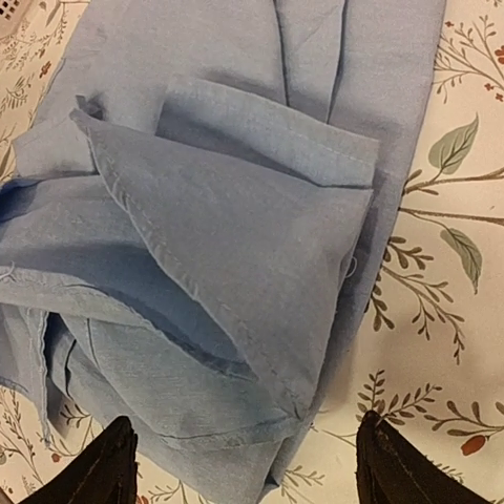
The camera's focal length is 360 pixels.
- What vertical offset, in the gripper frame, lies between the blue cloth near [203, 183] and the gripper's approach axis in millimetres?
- Up by 59 millimetres
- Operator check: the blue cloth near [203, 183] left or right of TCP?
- Left
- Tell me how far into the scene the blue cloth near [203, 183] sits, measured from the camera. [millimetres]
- 112 millimetres
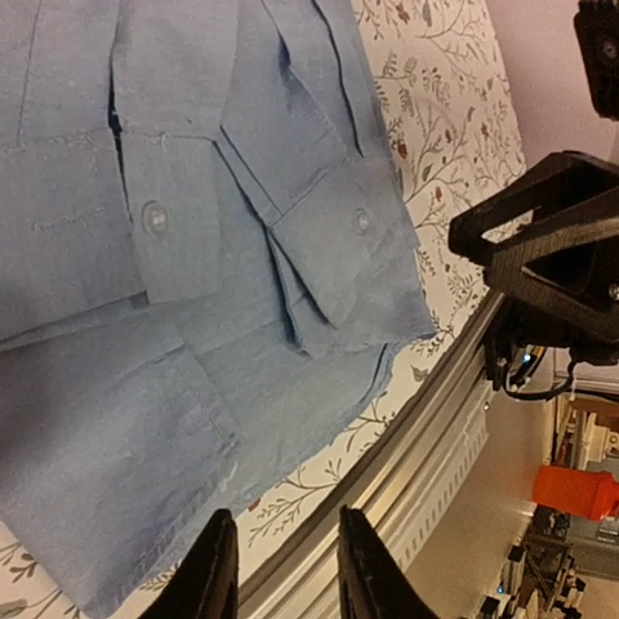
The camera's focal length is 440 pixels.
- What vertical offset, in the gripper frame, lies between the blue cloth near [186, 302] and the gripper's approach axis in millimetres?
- Up by 20 millimetres
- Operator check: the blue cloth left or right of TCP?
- Left
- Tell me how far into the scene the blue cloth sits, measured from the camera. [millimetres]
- 157 millimetres
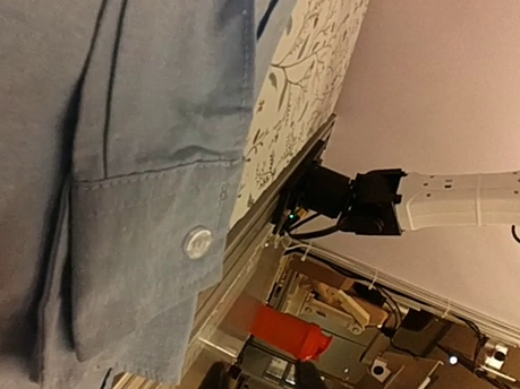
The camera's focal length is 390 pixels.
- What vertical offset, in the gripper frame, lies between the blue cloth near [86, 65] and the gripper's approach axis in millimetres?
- Up by 78 millimetres
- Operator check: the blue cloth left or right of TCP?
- Left
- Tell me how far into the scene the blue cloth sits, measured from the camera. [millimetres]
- 74 millimetres
